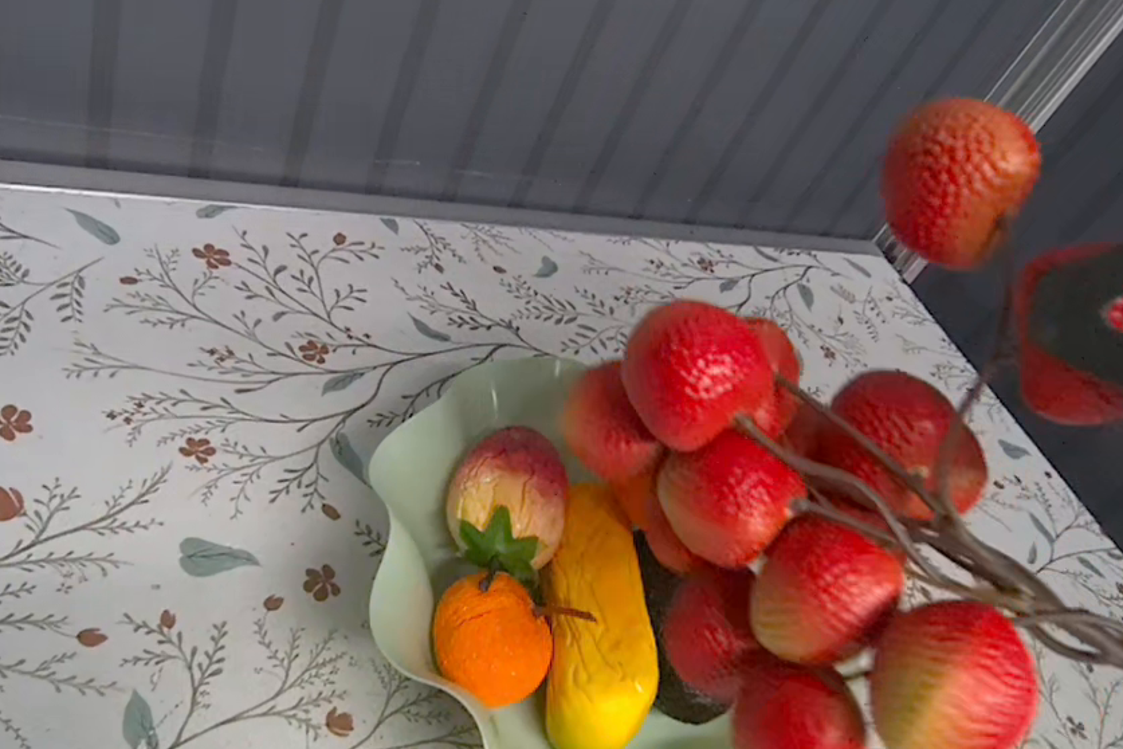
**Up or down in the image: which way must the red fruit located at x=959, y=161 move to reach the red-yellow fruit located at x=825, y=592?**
Down.

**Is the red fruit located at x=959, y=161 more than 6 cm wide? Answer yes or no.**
No.

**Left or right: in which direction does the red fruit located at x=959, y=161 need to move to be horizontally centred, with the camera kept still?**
Left.

